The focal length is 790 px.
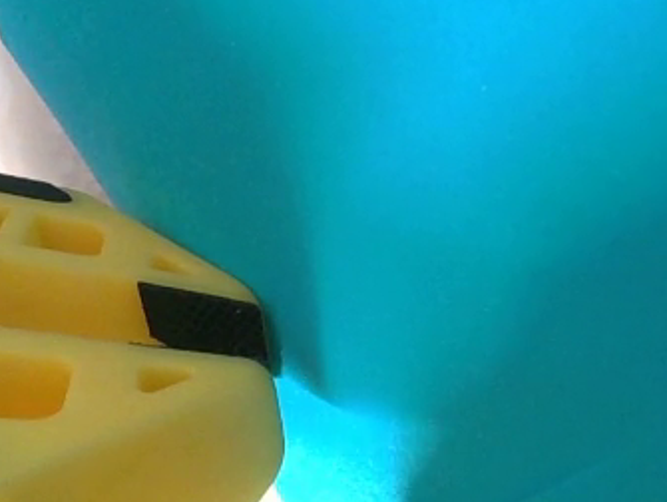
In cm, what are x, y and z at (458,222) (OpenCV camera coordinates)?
(1.2, -0.3, 7.2)

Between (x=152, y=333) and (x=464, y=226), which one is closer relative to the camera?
(x=464, y=226)

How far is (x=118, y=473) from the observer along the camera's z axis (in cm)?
7.3

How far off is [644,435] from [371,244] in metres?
0.034

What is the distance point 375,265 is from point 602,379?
29 millimetres

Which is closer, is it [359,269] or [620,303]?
[620,303]

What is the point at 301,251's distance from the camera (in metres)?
0.095

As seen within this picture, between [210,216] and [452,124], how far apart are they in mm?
51

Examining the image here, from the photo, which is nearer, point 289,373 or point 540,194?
point 540,194

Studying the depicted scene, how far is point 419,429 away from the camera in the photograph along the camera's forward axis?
85 millimetres

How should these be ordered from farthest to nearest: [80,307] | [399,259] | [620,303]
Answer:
[80,307] → [399,259] → [620,303]

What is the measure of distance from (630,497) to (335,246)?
41mm

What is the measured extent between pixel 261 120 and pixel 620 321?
5.0 cm

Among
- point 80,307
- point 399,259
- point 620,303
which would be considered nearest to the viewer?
point 620,303

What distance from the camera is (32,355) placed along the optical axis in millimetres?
80

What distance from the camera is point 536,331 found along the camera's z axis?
0.068 metres

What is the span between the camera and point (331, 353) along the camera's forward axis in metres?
0.096

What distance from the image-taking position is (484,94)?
6.5 cm

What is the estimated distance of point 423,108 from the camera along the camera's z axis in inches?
2.81

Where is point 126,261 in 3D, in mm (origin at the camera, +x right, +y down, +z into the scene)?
(-27, 2, 104)

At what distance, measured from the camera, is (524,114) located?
6.2cm

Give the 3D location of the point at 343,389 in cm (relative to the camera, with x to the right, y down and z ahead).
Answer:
(0.1, 1.7, 9.6)
